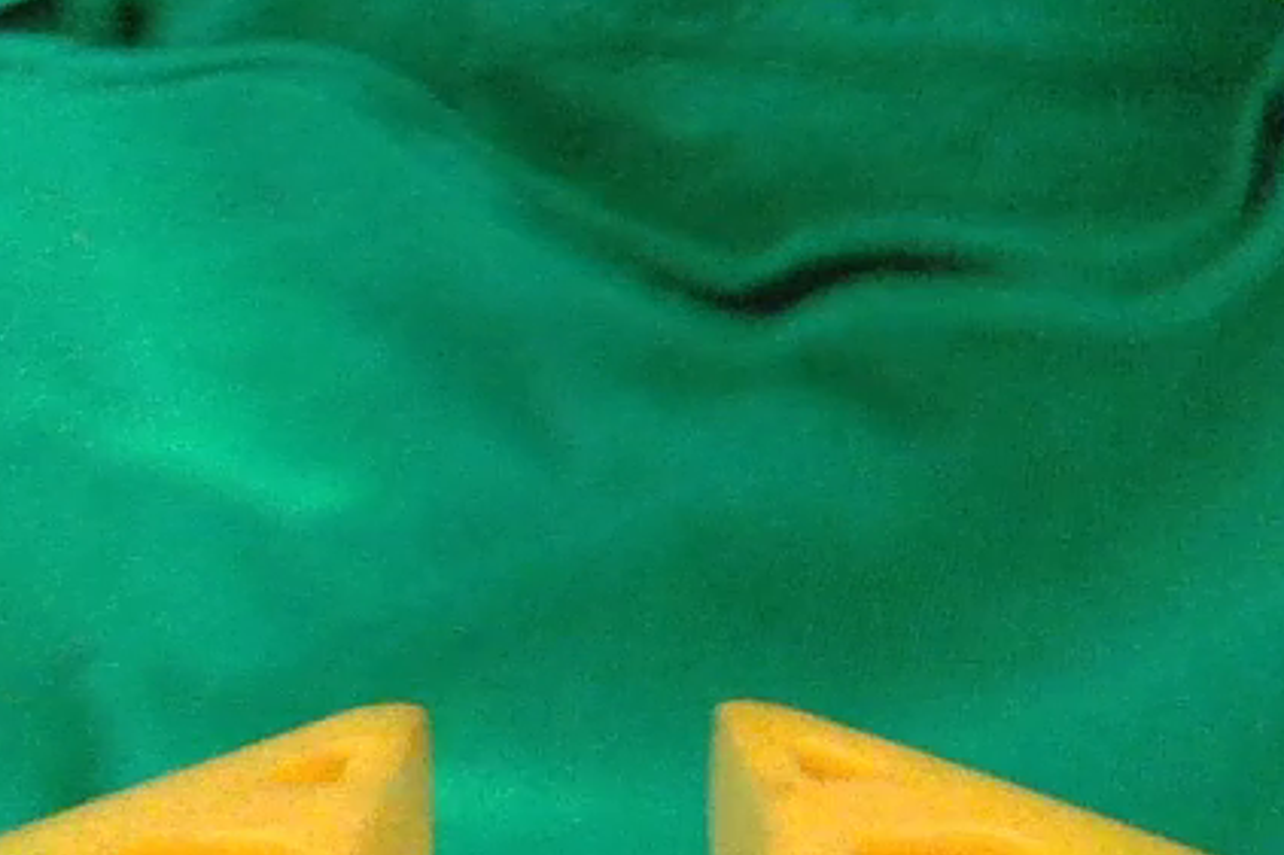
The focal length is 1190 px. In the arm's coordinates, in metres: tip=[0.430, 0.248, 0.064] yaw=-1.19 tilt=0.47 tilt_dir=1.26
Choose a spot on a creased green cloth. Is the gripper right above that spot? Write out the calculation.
Creased green cloth: at (497, 351)
Where the gripper would land: (714, 569)
Offset right in the picture ≈ -0.025 m
Offset up in the picture ≈ 0.024 m
Picture right, in the arm's axes = (cos(yaw), sin(yaw)) = (cos(-1.19), sin(-1.19)) = (0.372, -0.928)
Picture up, in the arm's axes = (-sin(yaw), cos(yaw)) = (0.928, 0.372)
Move = offset right × picture right + offset up × picture up = -0.025 × (0.372, -0.928) + 0.024 × (0.928, 0.372) = (0.013, 0.032) m
Target = tip + move = (0.430, 0.248) + (0.013, 0.032) = (0.443, 0.280) m
Length of the move = √(0.013² + 0.032²) = 0.035 m
Lined up (within 0.02 m)? 0.035 ≥ 0.02, so no
